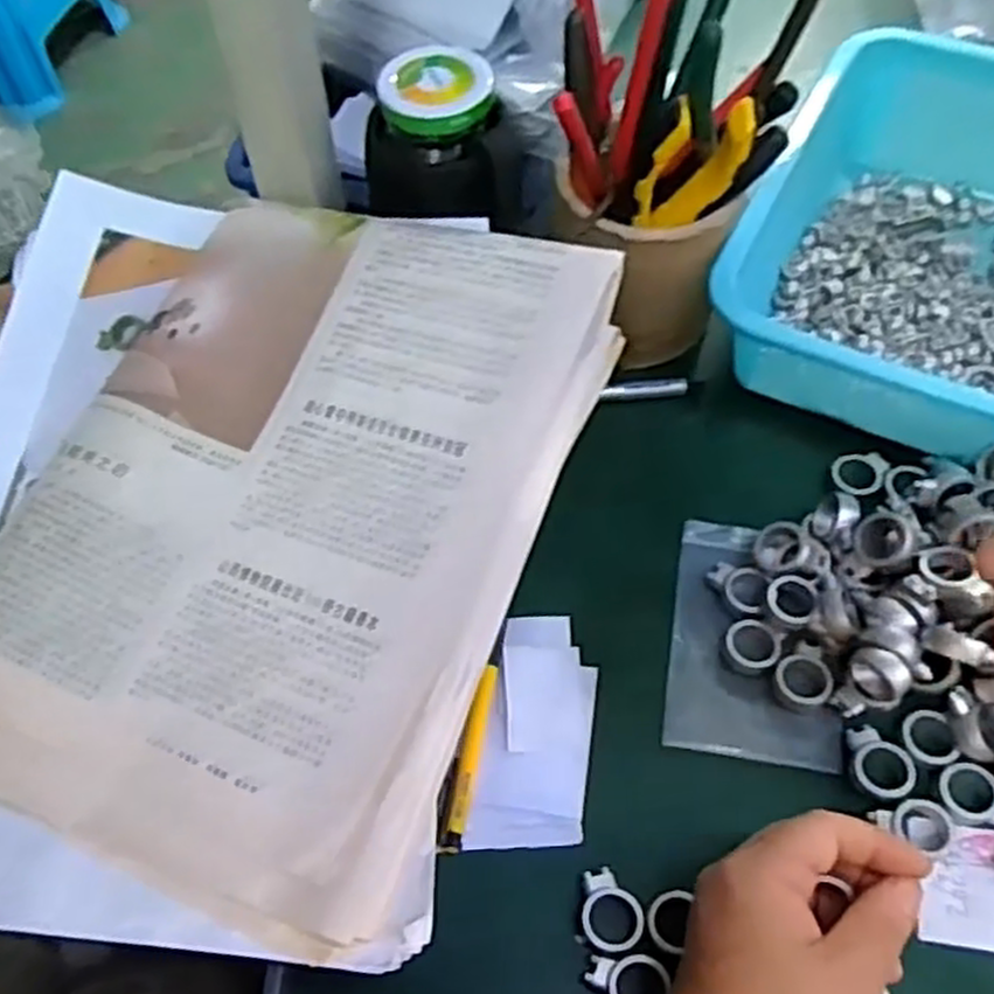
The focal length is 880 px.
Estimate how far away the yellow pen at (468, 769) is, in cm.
40.9
